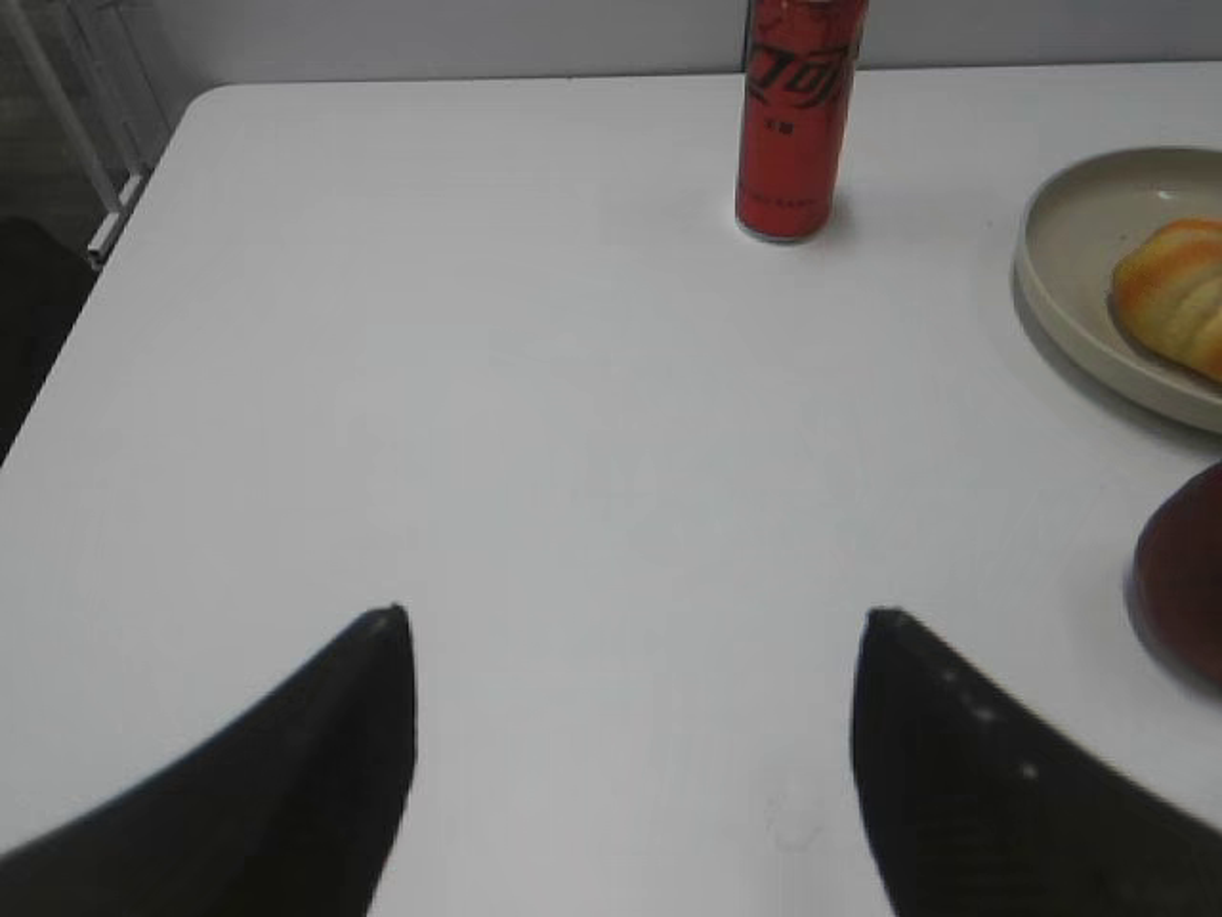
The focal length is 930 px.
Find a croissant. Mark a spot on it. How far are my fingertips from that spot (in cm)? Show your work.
Where the fingertips would meet: pixel (633, 685), depth ≈ 12.0 cm
Croissant: pixel (1179, 291), depth ≈ 44.6 cm
Ahead = object depth − fingertip depth = 44.6 − 12.0 = 32.6 cm
Right of the fingertips ≈ 26.3 cm
Down from the fingertips ≈ -9.9 cm
Distance = √(ahead² + right² + down²) = √(32.6² + 26.3² + (-9.9)²) = 43.0 cm
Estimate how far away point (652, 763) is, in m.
0.350
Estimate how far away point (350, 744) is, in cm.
9.6
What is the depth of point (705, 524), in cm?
42.2
